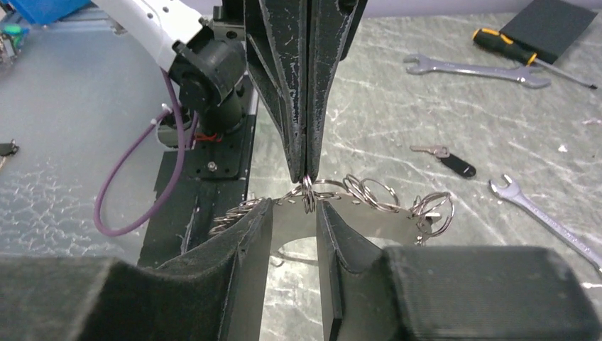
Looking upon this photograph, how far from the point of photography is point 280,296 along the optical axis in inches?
13.34

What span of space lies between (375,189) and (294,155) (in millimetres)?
277

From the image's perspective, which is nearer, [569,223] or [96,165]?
[569,223]

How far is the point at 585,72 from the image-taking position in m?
0.496

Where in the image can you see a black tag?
[449, 160]

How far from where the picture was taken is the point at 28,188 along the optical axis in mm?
427

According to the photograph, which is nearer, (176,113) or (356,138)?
(176,113)

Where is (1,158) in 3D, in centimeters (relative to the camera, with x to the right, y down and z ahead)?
(-45.8, -1.5, 45.7)

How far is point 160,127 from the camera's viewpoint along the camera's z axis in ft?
1.541

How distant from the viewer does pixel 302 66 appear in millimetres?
131

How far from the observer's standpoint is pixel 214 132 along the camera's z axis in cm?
43.9

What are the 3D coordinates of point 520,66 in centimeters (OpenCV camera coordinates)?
(35.4, -16.9, 50.3)

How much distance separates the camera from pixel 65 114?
19.64 inches

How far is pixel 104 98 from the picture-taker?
1.689 feet

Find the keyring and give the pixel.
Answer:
[368,220]

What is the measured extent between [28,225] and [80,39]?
0.404 m

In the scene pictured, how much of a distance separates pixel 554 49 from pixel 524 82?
7.8cm

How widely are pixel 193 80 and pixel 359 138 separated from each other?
23.5 centimetres

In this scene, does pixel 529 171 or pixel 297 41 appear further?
pixel 529 171
